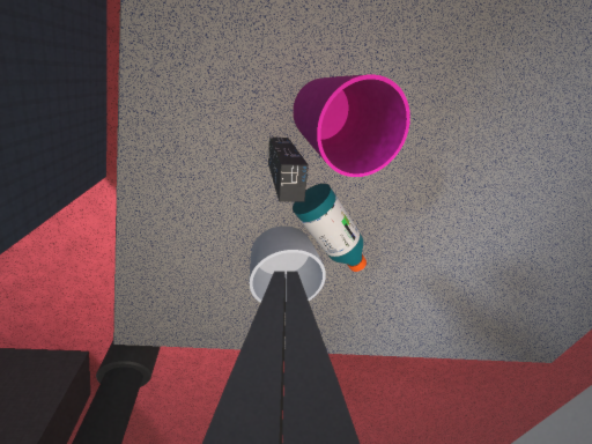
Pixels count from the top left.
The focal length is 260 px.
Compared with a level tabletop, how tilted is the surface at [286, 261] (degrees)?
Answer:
0 deg.
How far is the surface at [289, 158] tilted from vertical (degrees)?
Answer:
1 deg.
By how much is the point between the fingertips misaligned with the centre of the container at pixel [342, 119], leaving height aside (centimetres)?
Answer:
9.9 centimetres.
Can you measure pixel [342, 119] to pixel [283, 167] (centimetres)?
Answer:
14.9 centimetres.
